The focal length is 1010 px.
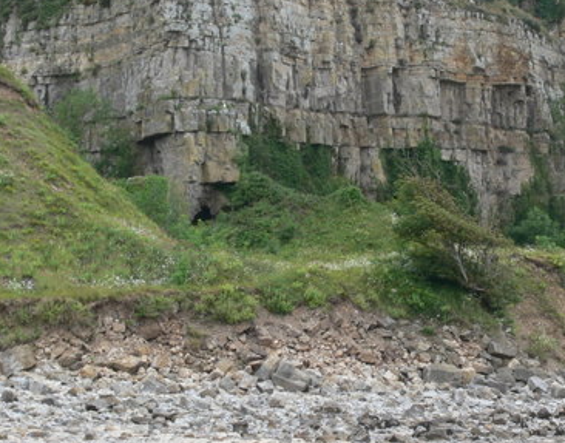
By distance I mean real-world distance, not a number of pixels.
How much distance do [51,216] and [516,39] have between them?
39.7 m

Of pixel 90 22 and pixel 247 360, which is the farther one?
pixel 90 22

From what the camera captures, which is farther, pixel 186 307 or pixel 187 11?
pixel 187 11

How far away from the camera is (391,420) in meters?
19.7

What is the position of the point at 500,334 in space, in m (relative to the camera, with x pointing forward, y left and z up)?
(29.36, -6.45, -3.33)

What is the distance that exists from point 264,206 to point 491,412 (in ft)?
89.8

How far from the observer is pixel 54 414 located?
18.5 m

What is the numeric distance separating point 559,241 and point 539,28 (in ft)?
52.4

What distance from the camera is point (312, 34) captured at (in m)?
55.5

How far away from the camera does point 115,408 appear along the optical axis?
64.0 feet

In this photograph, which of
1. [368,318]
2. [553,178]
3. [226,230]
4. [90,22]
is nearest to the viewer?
[368,318]

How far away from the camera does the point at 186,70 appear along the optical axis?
164ft

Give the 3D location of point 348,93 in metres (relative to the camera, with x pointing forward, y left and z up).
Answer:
(56.54, -3.70, 7.21)

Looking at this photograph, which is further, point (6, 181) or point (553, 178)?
point (553, 178)

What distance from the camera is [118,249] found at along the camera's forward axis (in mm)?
30215

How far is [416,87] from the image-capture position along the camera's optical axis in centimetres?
5837

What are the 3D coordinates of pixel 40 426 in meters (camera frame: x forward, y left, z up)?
(17.29, 4.09, -3.48)

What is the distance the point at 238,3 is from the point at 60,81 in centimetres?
1073

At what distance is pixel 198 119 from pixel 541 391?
28.4 meters

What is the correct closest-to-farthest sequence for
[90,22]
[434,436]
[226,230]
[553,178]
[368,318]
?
[434,436] < [368,318] < [226,230] < [90,22] < [553,178]

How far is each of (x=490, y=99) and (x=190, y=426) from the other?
46873 mm

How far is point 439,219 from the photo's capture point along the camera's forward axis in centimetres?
2965

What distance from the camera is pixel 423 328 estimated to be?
2844cm
